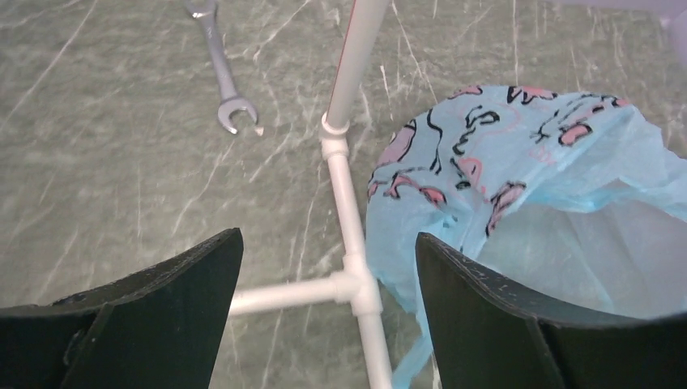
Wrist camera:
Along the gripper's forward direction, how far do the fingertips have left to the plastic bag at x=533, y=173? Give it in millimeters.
approximately 90 millimeters
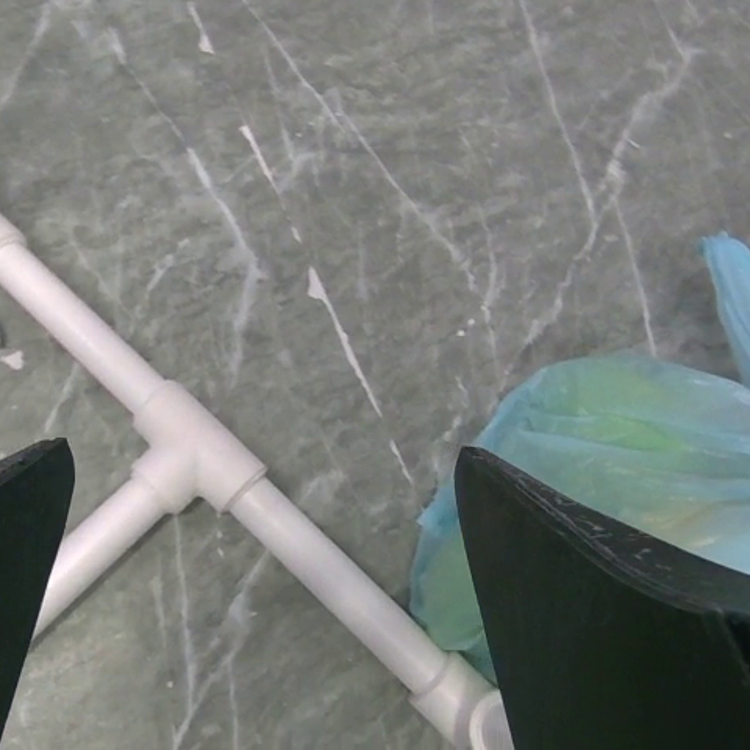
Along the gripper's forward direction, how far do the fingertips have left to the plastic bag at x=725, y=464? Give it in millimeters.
approximately 77 millimeters
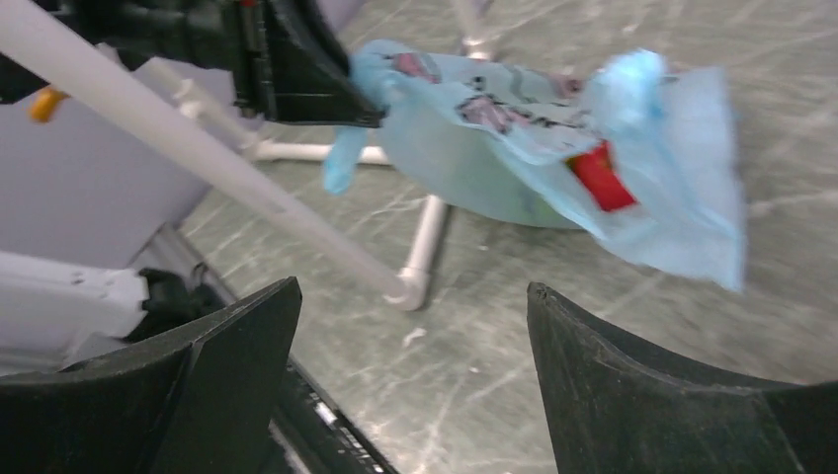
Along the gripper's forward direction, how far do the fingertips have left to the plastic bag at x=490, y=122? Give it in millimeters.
approximately 196 millimeters
